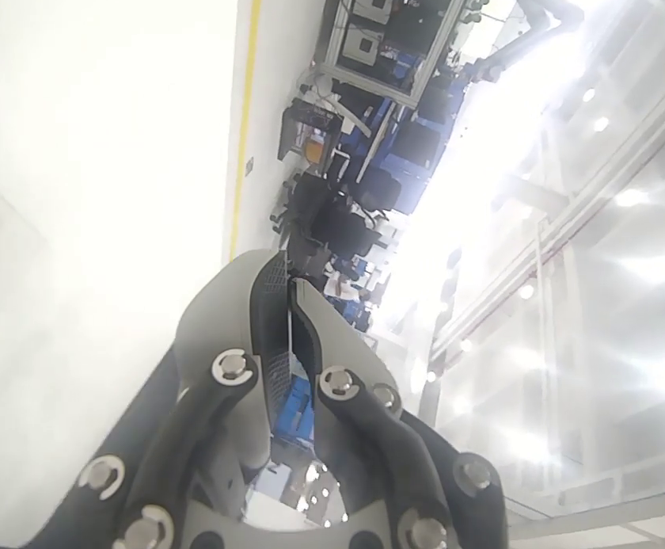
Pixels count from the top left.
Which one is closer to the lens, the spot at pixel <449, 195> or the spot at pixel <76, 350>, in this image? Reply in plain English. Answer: The spot at pixel <76, 350> is closer.
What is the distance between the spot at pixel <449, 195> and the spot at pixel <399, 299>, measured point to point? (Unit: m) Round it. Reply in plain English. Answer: approx 2.4m
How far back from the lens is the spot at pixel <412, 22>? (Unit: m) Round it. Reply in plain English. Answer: It's roughly 3.0m from the lens.
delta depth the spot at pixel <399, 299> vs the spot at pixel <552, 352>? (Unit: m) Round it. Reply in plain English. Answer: Looks like 2.4m.
